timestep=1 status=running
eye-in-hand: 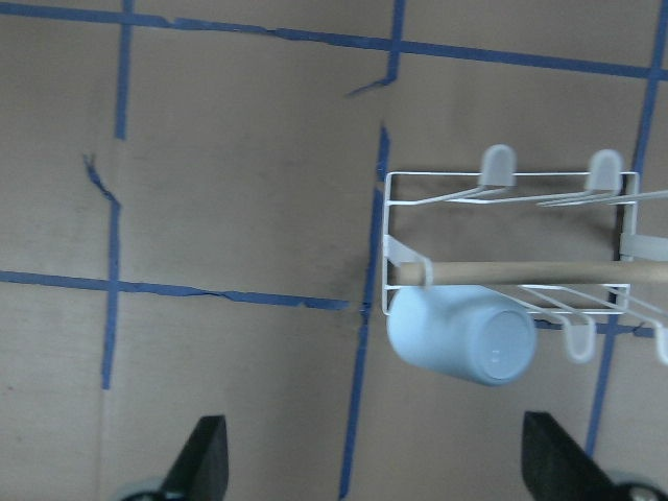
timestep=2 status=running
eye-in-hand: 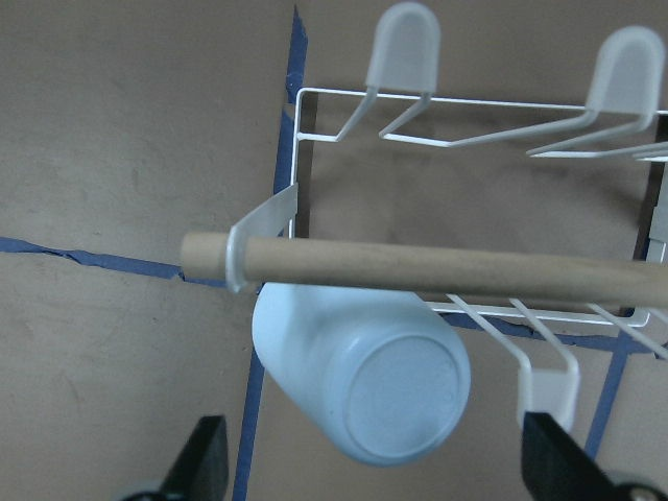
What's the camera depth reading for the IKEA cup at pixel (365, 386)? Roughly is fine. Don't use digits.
six inches
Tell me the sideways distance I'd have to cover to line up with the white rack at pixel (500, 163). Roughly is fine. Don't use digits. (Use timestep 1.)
three inches right
